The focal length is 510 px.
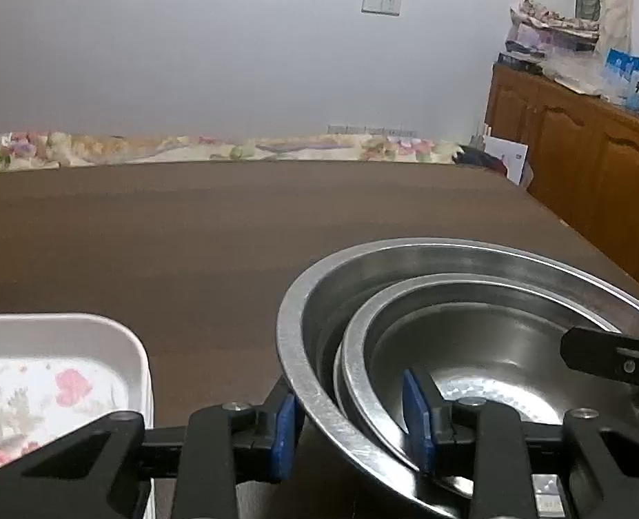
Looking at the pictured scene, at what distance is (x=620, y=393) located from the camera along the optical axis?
7.17 inches

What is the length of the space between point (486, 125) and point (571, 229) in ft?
6.504

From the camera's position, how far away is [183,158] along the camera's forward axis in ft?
4.198

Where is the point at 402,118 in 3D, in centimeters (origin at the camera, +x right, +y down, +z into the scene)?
(36.8, -63.1, 222.7)

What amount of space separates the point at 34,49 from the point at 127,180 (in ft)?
5.992

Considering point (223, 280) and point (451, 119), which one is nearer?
point (223, 280)

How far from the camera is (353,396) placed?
150 mm

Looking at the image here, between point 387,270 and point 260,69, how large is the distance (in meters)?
1.970

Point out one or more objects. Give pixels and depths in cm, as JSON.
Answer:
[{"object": "large stainless-steel basin", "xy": [464, 261], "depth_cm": 23.1}, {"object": "dark brown wooden table", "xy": [147, 227], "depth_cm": 38.0}, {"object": "smaller stainless-steel bowl", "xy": [492, 358], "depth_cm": 22.1}]

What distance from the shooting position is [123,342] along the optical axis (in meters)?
0.220

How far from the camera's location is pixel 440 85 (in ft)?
7.142

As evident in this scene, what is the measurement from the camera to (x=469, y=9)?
6.628ft

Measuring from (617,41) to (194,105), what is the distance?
70.50 inches

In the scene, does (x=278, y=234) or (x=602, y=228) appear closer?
(x=278, y=234)

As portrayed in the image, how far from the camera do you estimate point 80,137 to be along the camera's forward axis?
1305 millimetres

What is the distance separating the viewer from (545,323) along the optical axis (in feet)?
0.714

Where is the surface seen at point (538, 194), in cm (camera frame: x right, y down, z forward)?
(87.0, -26.4, 191.1)

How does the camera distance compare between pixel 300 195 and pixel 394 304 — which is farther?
pixel 300 195
